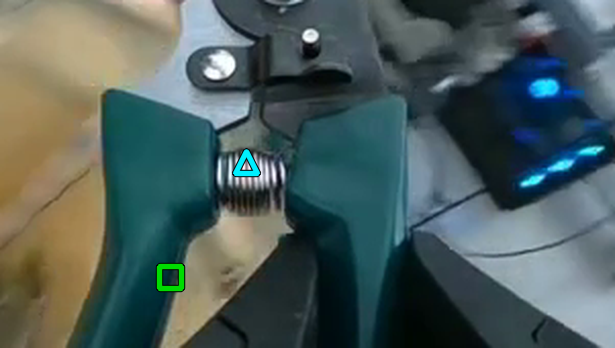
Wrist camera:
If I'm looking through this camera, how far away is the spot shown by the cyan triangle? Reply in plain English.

0.105 m or so.

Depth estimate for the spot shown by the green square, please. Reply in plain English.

It's 0.101 m away.

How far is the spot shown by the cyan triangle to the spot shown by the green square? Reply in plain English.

Straight line: 0.021 m.

